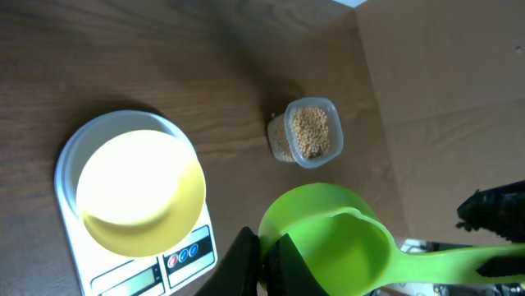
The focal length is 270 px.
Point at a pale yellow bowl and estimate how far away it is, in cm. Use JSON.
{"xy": [141, 189], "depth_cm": 28.4}
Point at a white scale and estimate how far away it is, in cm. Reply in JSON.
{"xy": [113, 275], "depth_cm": 27.2}
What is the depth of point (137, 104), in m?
0.34
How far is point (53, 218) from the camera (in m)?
0.26
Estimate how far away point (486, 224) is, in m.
0.12
